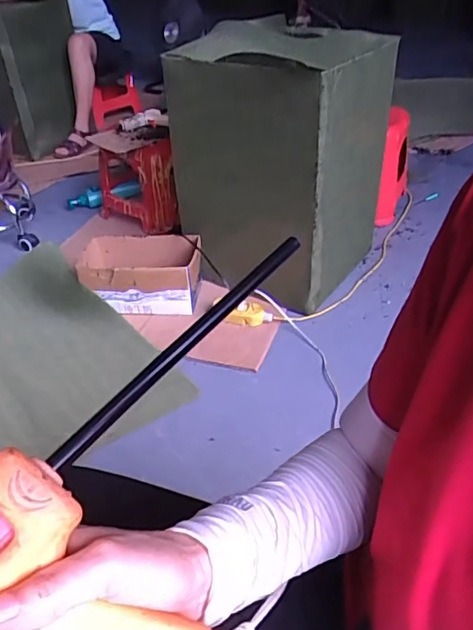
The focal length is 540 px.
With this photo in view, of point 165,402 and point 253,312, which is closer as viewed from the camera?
point 165,402

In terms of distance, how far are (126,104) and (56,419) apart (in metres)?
2.009

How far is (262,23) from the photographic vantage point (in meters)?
1.266

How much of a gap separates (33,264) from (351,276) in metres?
0.830

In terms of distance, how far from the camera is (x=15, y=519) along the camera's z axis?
0.239m

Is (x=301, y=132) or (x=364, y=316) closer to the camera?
(x=301, y=132)

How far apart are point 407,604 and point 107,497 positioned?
252mm

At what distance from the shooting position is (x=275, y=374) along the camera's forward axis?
119.6cm

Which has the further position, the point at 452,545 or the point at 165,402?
the point at 165,402

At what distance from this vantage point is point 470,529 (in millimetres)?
268

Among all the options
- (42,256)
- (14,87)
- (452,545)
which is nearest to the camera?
(452,545)

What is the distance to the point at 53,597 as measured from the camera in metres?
0.226

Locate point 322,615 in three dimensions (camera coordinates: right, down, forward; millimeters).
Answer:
(67, 235, 417)

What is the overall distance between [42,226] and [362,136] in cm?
107.6

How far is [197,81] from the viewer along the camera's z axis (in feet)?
3.764

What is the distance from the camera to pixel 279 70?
3.378 feet

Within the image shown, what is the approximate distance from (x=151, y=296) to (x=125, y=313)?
83 mm

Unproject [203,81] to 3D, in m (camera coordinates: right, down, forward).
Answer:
(-0.070, -0.491, 1.140)

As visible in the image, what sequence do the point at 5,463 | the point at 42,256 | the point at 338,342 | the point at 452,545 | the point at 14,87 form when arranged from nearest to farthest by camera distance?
the point at 5,463
the point at 452,545
the point at 338,342
the point at 42,256
the point at 14,87

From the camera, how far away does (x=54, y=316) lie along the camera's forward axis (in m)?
1.321

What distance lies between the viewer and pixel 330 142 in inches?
42.72

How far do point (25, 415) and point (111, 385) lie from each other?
0.184 meters

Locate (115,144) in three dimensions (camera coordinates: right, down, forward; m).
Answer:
(-0.347, -0.488, 1.548)
